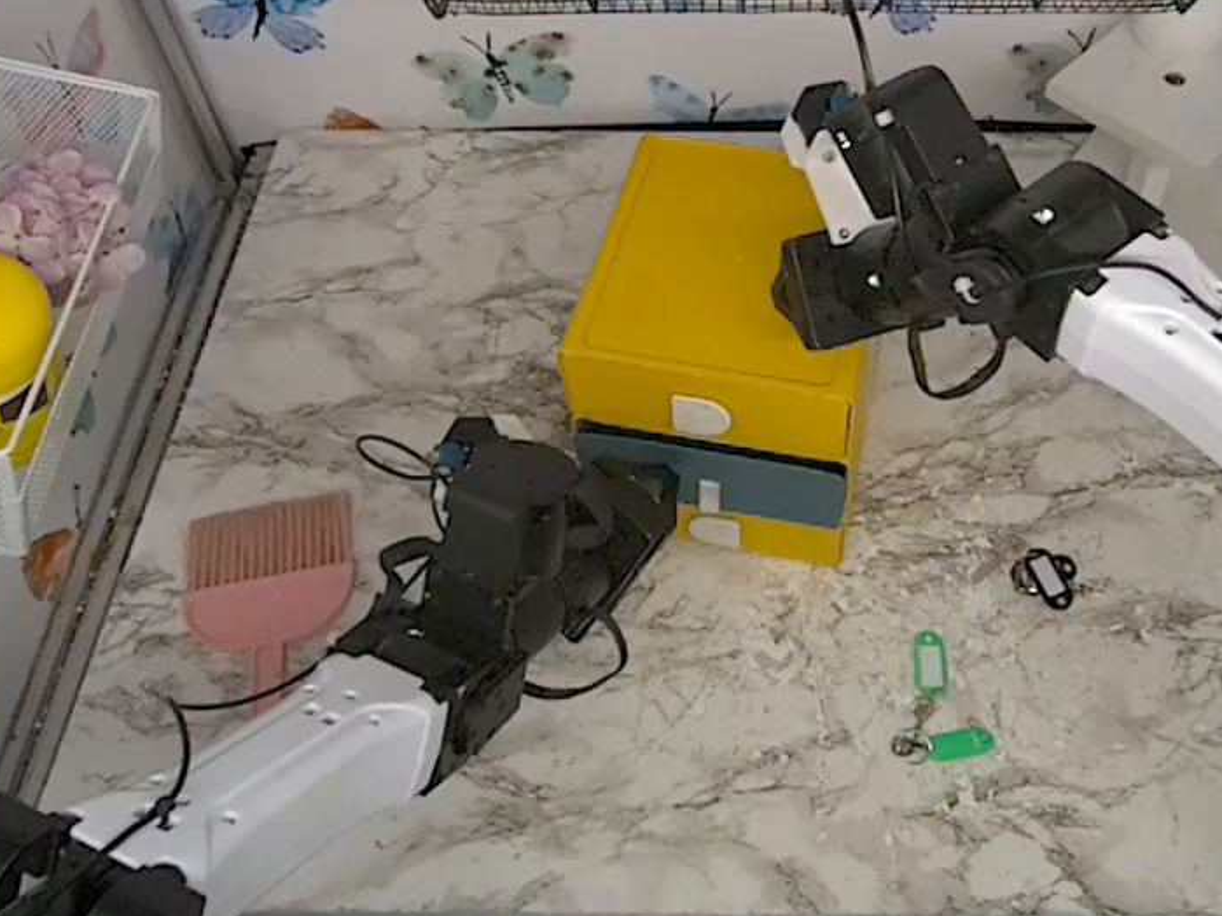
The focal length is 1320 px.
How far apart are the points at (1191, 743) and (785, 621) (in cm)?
28.8
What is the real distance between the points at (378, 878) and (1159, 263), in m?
0.628
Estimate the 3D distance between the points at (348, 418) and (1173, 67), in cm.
72.8
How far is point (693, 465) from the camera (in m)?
0.872
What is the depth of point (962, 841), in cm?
84.8
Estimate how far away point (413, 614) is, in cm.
69.0
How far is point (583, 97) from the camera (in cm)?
125.7
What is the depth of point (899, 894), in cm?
83.0
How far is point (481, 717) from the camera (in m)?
0.645
